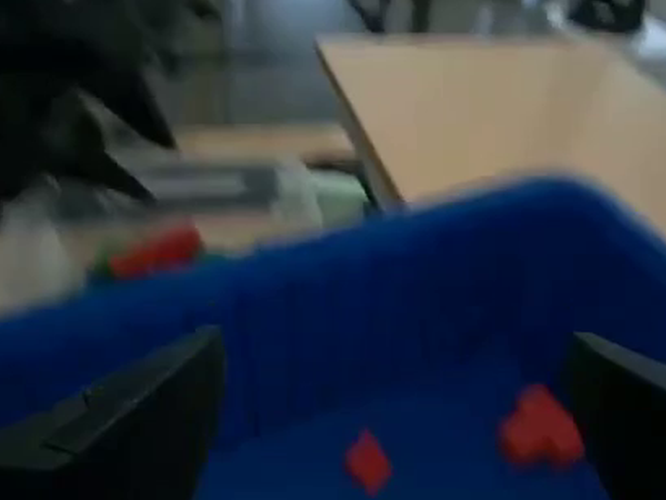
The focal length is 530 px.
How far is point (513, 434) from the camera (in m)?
0.440
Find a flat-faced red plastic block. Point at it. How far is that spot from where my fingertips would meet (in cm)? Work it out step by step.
Where the fingertips would meet: pixel (395, 352), depth: about 10.9 cm
Flat-faced red plastic block: pixel (368, 466), depth: about 43.8 cm
Ahead = object depth - fingertip depth = 43.8 - 10.9 = 32.9 cm
Right of the fingertips: about 1.0 cm
Down from the fingertips: about 15.2 cm
Straight-line distance = sqrt(ahead^2 + right^2 + down^2) = sqrt(32.9^2 + 1.0^2 + 15.2^2) = 36.3 cm
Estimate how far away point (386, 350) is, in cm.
44.5
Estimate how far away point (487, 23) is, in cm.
334.4
